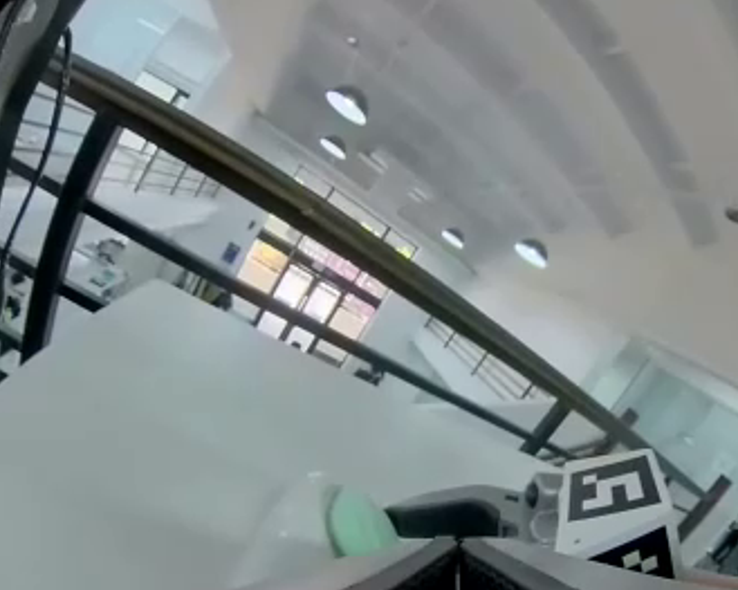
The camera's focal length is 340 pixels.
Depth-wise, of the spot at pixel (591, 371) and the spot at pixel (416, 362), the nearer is the spot at pixel (591, 371).
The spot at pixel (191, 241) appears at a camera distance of 23.5 feet.
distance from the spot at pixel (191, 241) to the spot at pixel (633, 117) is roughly 25.5 feet
